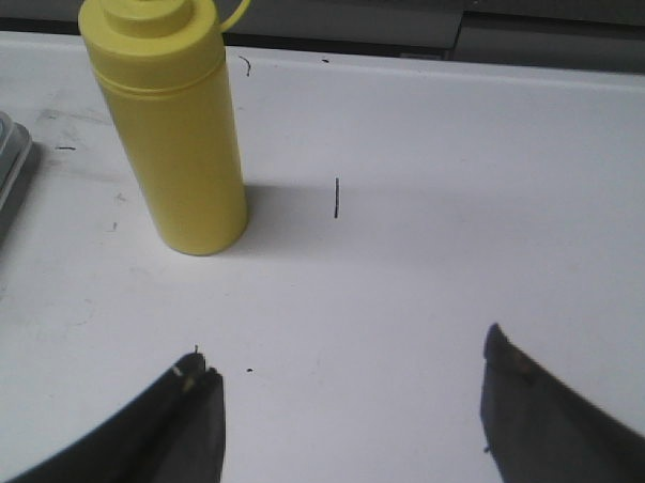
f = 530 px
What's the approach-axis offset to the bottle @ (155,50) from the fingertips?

approx. 143 millimetres

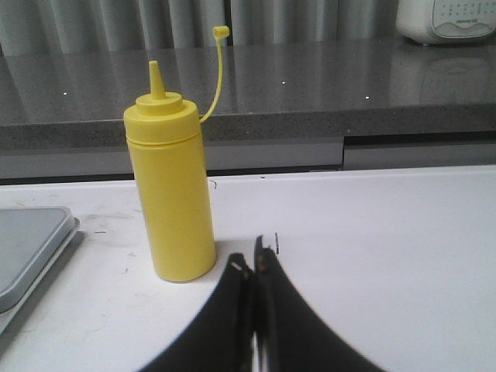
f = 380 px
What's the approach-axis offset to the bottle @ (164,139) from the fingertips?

approx. 193 millimetres

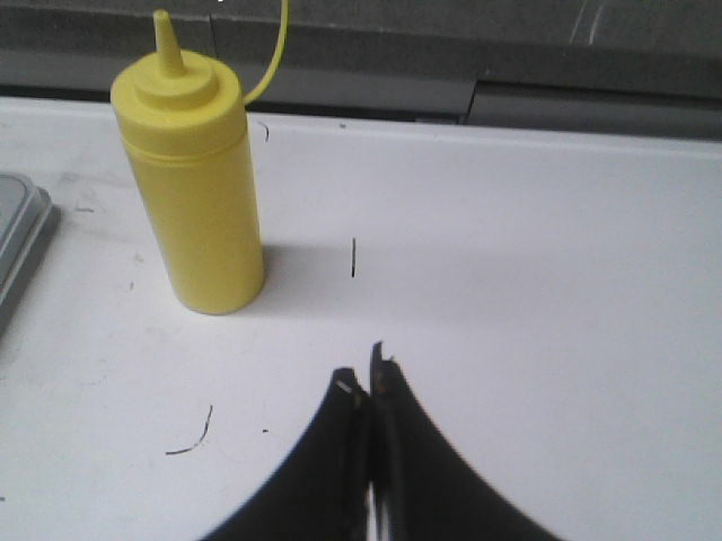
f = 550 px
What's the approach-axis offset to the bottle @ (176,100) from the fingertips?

approx. 162 millimetres

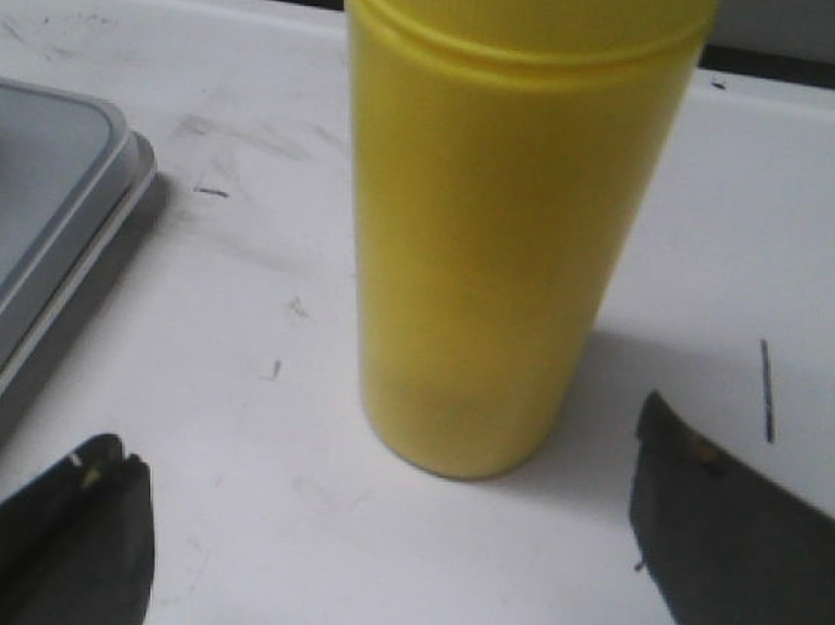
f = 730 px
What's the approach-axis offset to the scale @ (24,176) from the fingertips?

approx. 143 millimetres

